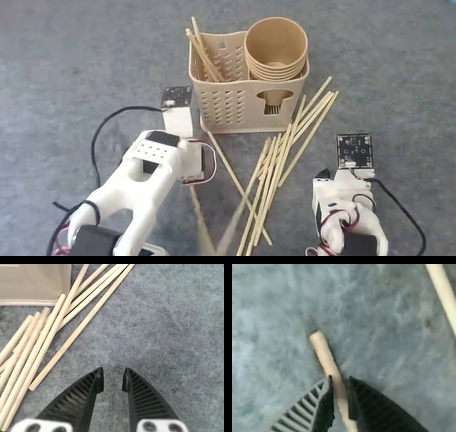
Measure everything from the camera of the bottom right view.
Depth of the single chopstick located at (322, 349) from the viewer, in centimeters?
Somewhere near 11.6cm.
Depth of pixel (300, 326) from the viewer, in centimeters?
Somewhere near 11.4cm.
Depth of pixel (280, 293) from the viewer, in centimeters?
Somewhere near 11.1cm.
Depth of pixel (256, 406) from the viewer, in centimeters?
Somewhere near 12.3cm.
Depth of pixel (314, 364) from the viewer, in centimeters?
Somewhere near 11.8cm.
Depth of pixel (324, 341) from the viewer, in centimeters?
Somewhere near 11.5cm.
